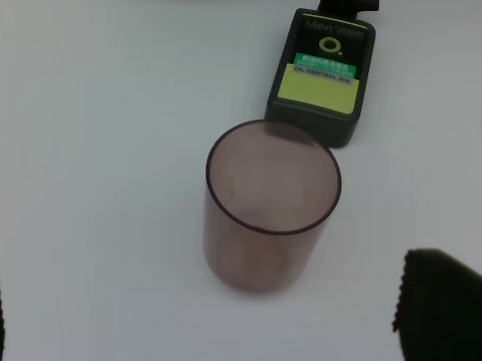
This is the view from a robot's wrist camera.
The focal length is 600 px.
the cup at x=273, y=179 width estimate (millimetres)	63
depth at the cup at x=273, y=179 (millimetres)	361
